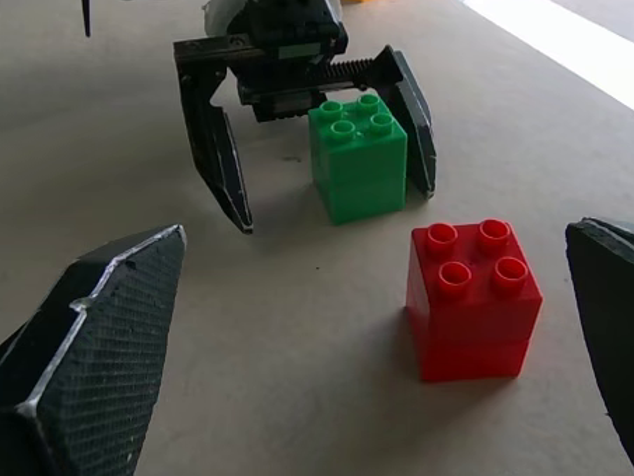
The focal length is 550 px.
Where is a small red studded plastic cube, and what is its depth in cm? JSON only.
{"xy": [473, 296], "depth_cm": 14.9}
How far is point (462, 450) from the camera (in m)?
0.15
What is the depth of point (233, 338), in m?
0.18
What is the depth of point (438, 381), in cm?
17.0
